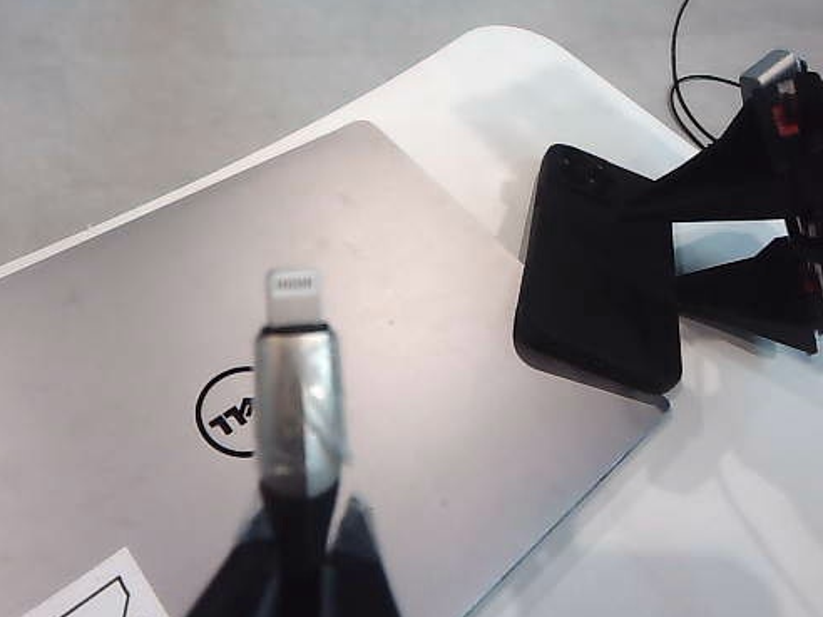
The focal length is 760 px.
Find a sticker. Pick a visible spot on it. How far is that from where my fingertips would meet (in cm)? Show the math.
Where the fingertips would meet: at (309, 528), depth ≈ 9.5 cm
Sticker: at (226, 398), depth ≈ 31.8 cm
Forward = object depth - fingertip depth = 31.8 - 9.5 = 22.3 cm
Right of the fingertips ≈ -5.6 cm
Down from the fingertips ≈ 3.5 cm
Straight-line distance = √(forward² + right² + down²) = √(22.3² + (-5.6)² + 3.5²) = 23.3 cm
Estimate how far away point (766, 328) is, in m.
0.384
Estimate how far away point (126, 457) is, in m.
0.295
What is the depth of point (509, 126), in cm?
49.6
